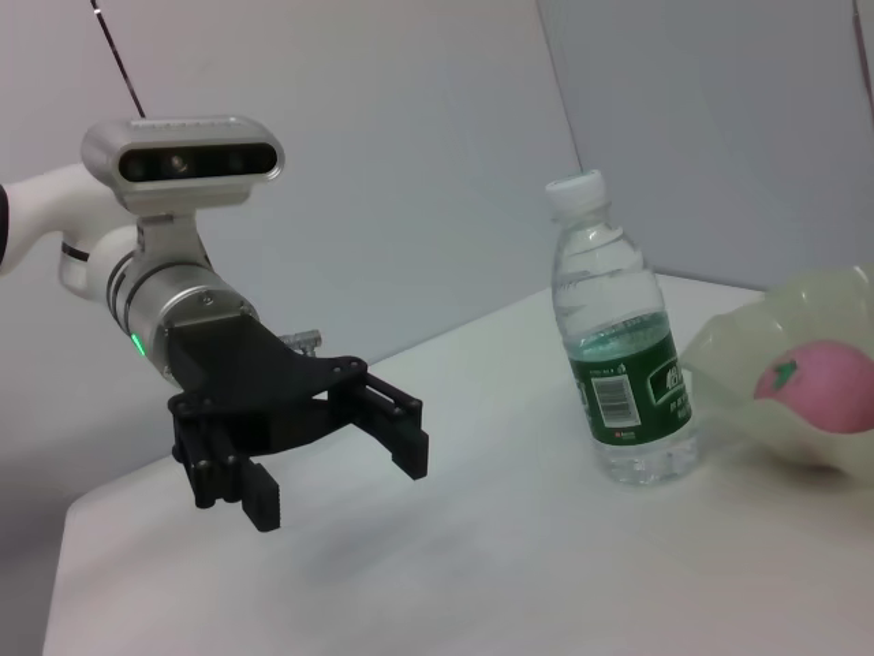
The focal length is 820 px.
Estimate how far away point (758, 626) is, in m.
0.35
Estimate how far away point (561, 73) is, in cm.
86.4
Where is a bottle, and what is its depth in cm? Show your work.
Location: (623, 354)
Edges: (575, 177), (655, 483)
Apparent size = √((655 − 575)² + (483 − 177)²) = 316 px
True size ≈ 17.9 cm
Depth = focal length × true size ÷ apparent size = 820 × 17.9 ÷ 316 = 46.4 cm
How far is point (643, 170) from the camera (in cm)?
79.7
